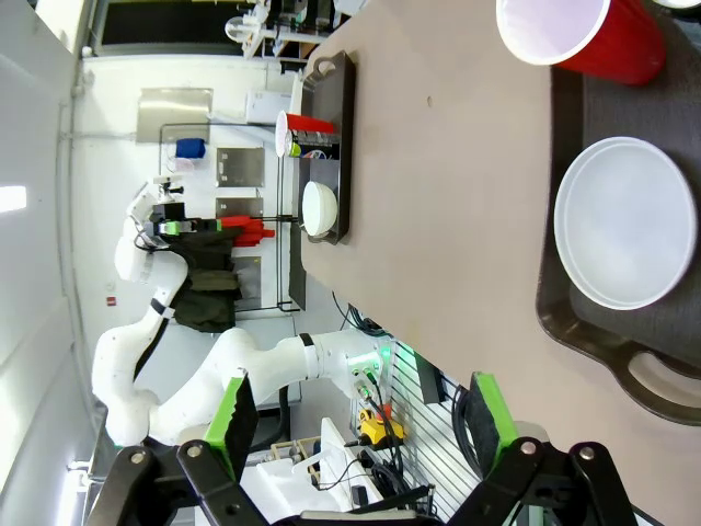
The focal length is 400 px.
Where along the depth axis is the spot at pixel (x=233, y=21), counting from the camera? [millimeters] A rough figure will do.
2453 mm
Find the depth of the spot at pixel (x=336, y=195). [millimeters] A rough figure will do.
807 mm
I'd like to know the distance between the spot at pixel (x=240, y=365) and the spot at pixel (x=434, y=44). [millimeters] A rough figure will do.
743 mm
